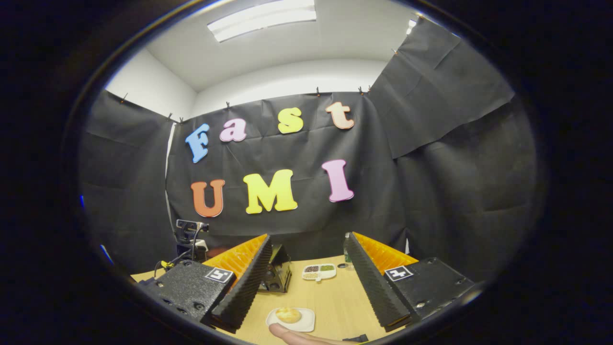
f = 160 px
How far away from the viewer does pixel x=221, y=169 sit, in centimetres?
around 102.6 centimeters

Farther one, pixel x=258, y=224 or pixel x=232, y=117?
pixel x=232, y=117

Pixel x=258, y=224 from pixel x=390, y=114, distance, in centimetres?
around 129.1 centimeters

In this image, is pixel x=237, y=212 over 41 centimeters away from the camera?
yes

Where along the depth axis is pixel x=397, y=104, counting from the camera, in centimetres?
around 82.1 centimeters

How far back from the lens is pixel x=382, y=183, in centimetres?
around 96.2 centimeters

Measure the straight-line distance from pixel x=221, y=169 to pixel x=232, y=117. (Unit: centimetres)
around 54.5 centimeters

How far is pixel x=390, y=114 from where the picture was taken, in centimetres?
around 93.4 centimeters

